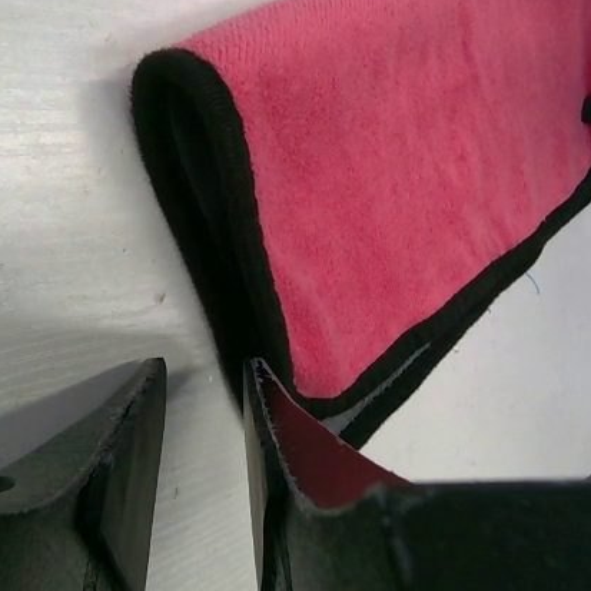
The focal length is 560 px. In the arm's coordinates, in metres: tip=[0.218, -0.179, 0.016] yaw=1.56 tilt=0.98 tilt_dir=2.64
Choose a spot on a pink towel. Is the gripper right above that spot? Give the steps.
Pink towel: pixel (367, 148)
Spot straight below the gripper: (184, 361)
Error right in the picture ~ 0.068 m
Error up in the picture ~ 0.068 m
Picture right, in the arm's axes = (cos(yaw), sin(yaw)) = (cos(1.56), sin(1.56)) = (0.011, 1.000)
Picture up, in the arm's axes = (-sin(yaw), cos(yaw)) = (-1.000, 0.011)
Move = error right * picture right + error up * picture up = 0.068 * (0.011, 1.000) + 0.068 * (-1.000, 0.011) = (-0.067, 0.069) m
Goal = tip + move = (0.218, -0.179) + (-0.067, 0.069) = (0.151, -0.110) m
Distance to move = sqrt((-0.067)**2 + 0.069**2) = 0.096 m
Lined up (within 0.02 m)? 0.096 >= 0.02, so no
